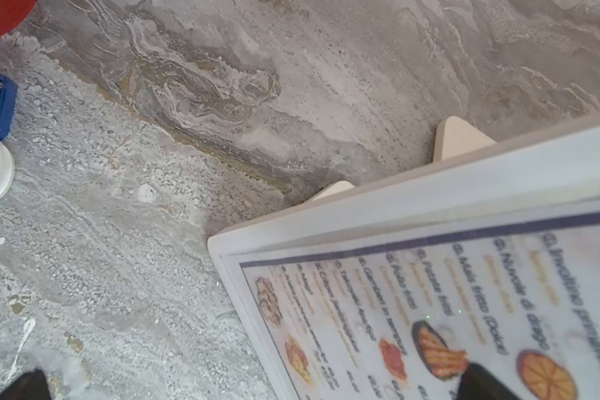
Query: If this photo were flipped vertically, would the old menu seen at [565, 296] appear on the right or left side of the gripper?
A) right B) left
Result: A
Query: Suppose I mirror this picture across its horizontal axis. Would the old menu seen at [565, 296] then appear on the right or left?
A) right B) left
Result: A
